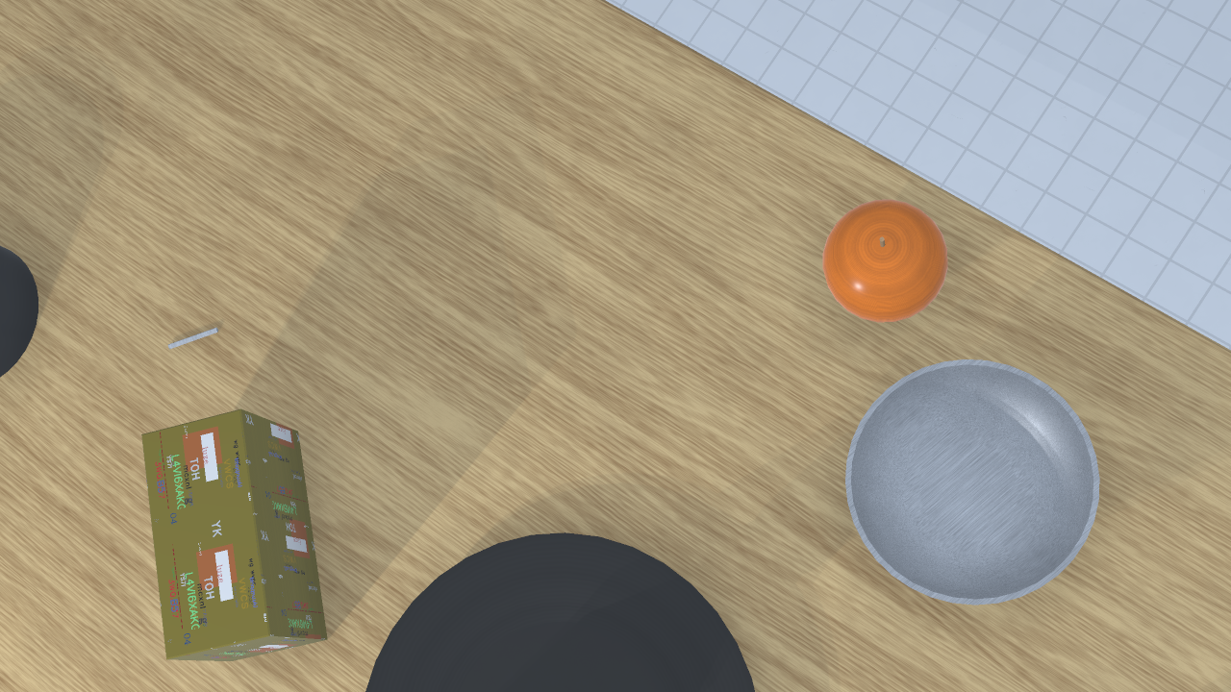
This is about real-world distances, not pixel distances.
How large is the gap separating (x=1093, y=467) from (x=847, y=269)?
6.51 inches

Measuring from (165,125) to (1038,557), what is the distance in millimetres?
625

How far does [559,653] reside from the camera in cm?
82.5

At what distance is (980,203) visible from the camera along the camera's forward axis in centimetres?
177.1

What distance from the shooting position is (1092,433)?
31.16 inches

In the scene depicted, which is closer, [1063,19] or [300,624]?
[300,624]

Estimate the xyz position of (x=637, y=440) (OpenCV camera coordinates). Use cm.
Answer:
(1.3, 5.6, 84.7)

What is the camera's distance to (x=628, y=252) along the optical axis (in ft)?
2.87

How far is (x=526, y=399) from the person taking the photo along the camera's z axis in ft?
2.85

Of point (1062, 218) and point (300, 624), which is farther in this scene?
point (1062, 218)

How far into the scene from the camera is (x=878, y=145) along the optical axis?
1.82 metres

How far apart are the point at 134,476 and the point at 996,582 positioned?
0.53m

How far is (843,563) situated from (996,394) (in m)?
0.13

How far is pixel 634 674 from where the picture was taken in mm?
813

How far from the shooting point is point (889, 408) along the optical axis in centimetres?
78.5

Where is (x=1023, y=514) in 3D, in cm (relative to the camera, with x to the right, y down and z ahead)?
(22.4, 9.3, 78.5)

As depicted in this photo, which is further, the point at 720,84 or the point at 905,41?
the point at 905,41
